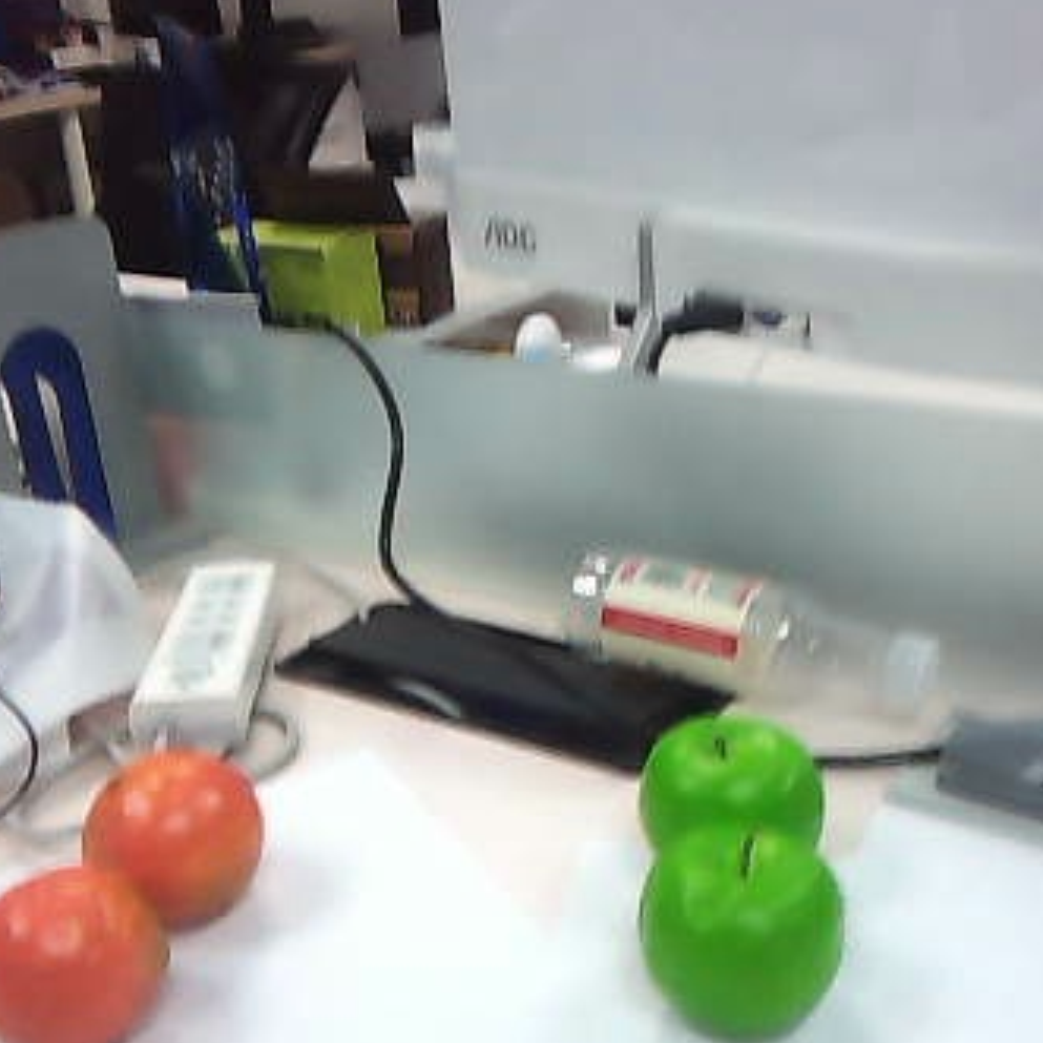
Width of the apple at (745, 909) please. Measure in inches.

3.0

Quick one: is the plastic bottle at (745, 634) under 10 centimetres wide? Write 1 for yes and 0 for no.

1

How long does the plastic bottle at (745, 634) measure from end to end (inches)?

8.0

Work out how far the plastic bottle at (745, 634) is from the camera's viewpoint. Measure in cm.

76.2

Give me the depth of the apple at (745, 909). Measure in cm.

52.9

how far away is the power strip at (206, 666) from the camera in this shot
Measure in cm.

79.1

